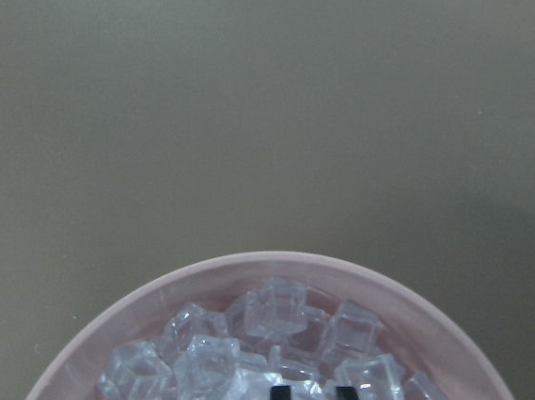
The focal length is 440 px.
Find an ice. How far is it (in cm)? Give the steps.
Location: (134, 376)
Endpoints: (104, 370), (170, 370)
Apparent size = 170 − 104 = 66 px
True size ≈ 2.7 cm
Depth = focal length × true size / apparent size = 440 × 2.7 / 66 = 18.0 cm
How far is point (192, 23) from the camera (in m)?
0.293
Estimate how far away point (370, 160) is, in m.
0.278
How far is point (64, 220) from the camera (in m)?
0.264
